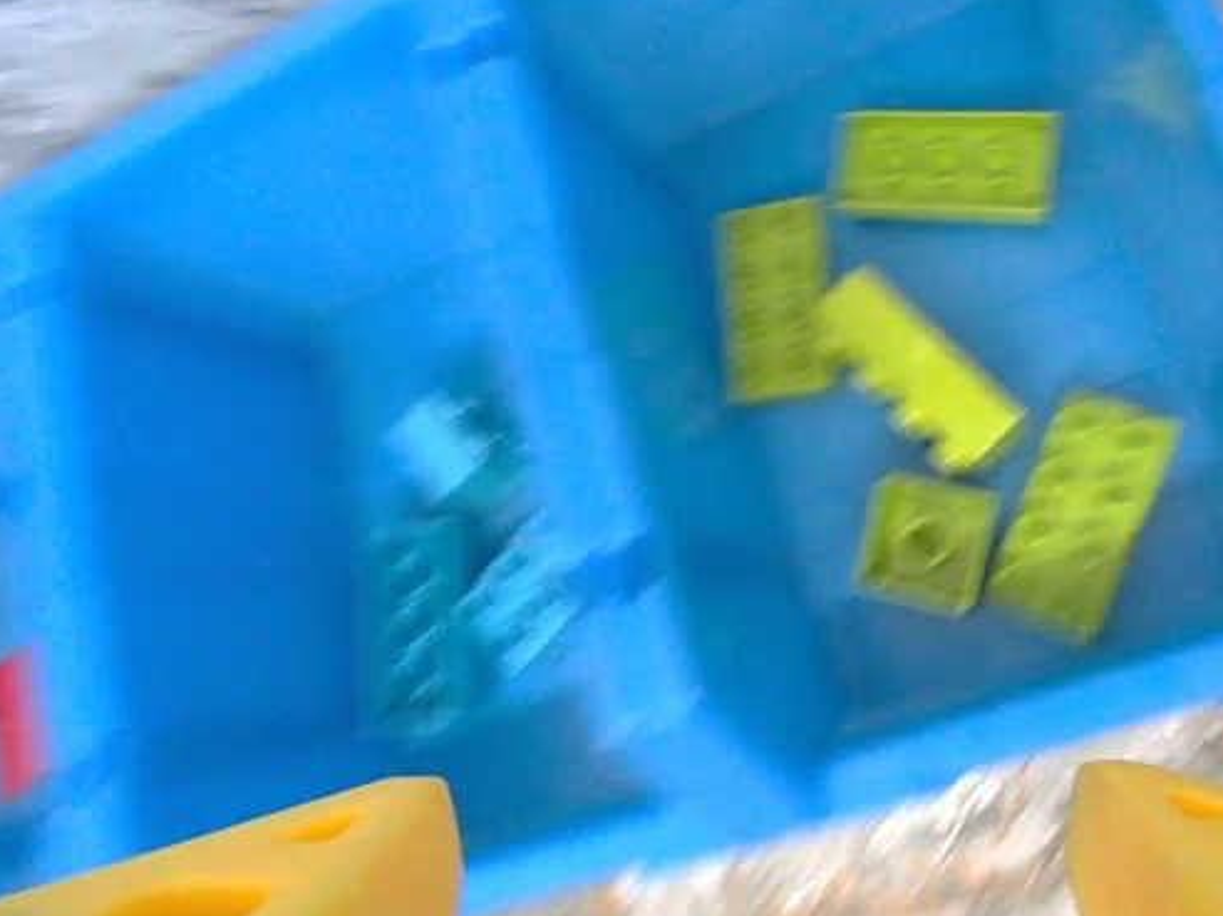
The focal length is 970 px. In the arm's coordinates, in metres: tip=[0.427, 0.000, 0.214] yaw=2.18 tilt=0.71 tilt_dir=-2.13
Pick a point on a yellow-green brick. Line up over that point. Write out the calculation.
Yellow-green brick: pixel (772, 246)
Where the gripper would land: (956, 713)
Offset right in the picture ≈ -0.055 m
Offset up in the picture ≈ 0.142 m
Picture right, in the arm's axes = (cos(yaw), sin(yaw)) = (cos(2.18), sin(2.18)) = (-0.572, 0.820)
Picture up, in the arm's axes = (-sin(yaw), cos(yaw)) = (-0.820, -0.572)
Move = offset right × picture right + offset up × picture up = -0.055 × (-0.572, 0.820) + 0.142 × (-0.820, -0.572) = (-0.085, -0.126) m
Goal = tip + move = (0.427, 0.000) + (-0.085, -0.126) = (0.342, -0.126) m
Distance to move = √((-0.085)² + (-0.126)²) = 0.152 m
Lined up to begin with (within 0.02 m)? 0.152 ≥ 0.02, so no
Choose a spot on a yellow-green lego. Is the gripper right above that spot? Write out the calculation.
Yellow-green lego: pixel (981, 167)
Where the gripper would land: (956, 713)
Offset right in the picture ≈ 0.012 m
Offset up in the picture ≈ 0.156 m
Picture right, in the arm's axes = (cos(yaw), sin(yaw)) = (cos(2.18), sin(2.18)) = (-0.572, 0.820)
Picture up, in the arm's axes = (-sin(yaw), cos(yaw)) = (-0.820, -0.572)
Move = offset right × picture right + offset up × picture up = 0.012 × (-0.572, 0.820) + 0.156 × (-0.820, -0.572) = (-0.135, -0.079) m
Goal = tip + move = (0.427, 0.000) + (-0.135, -0.079) = (0.292, -0.079) m
Distance to move = √((-0.135)² + (-0.079)²) = 0.156 m
Lined up (within 0.02 m)? 0.156 ≥ 0.02, so no
